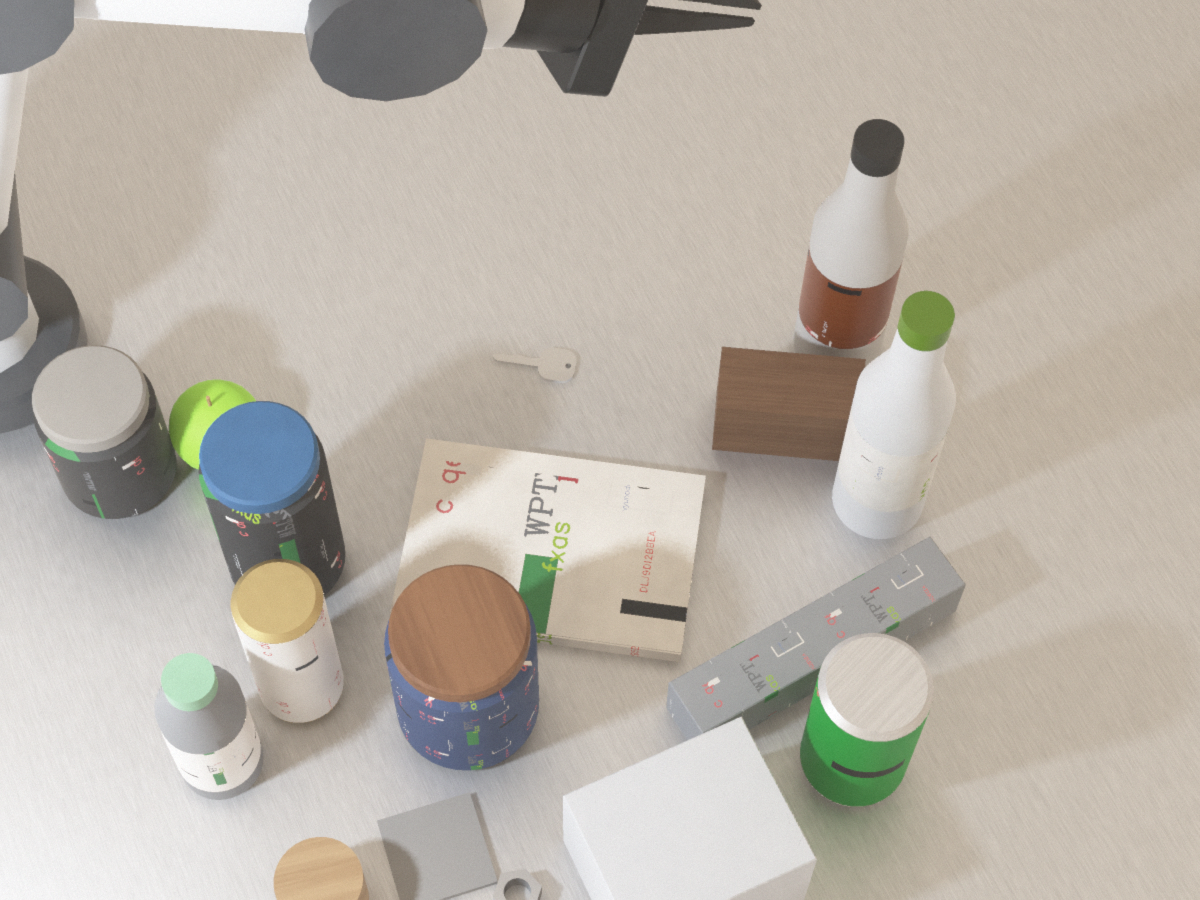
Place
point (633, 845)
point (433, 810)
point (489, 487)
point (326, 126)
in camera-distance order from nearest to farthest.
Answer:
1. point (633, 845)
2. point (433, 810)
3. point (489, 487)
4. point (326, 126)

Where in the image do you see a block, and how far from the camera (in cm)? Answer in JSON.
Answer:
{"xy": [784, 403], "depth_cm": 140.3}

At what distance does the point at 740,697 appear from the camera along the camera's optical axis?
1.323m

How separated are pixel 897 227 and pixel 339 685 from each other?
0.445 m

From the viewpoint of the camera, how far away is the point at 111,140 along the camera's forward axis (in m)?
1.564

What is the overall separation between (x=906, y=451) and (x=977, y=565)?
0.137m

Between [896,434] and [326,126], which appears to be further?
[326,126]

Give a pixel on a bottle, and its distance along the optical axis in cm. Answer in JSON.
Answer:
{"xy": [898, 424], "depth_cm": 129.4}

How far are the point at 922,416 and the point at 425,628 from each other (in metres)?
0.316

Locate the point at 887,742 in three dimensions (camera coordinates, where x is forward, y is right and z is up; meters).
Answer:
(1.234, 0.162, -0.165)

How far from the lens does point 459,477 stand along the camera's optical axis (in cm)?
142.4

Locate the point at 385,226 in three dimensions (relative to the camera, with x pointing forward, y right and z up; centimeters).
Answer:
(153.2, -15.0, 15.6)

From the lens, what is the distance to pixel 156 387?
1.469 metres

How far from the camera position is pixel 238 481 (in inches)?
49.91

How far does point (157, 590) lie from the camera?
1.399 meters

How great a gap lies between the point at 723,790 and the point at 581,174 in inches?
19.68

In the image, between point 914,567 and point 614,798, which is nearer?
point 614,798

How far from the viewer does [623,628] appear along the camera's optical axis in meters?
1.376

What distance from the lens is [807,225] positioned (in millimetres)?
1536
